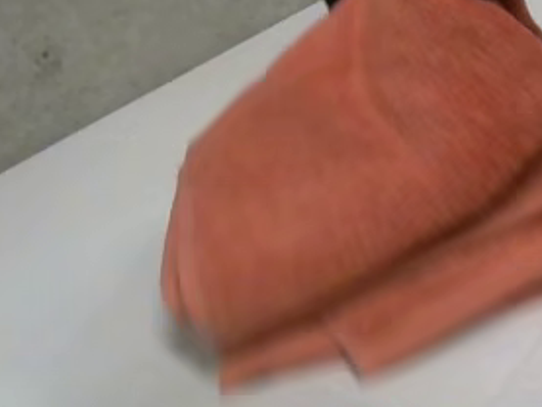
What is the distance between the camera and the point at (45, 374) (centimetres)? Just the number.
41.6
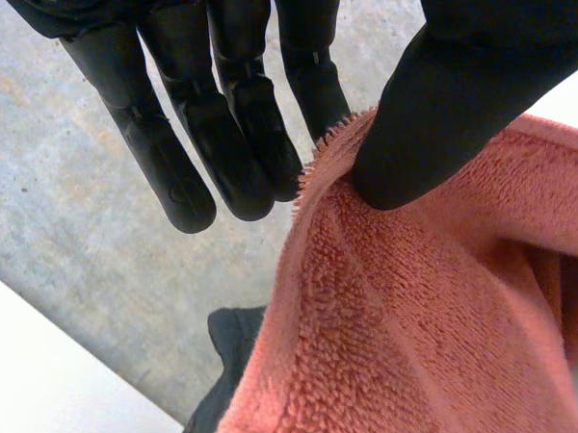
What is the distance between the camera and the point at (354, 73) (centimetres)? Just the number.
64.6
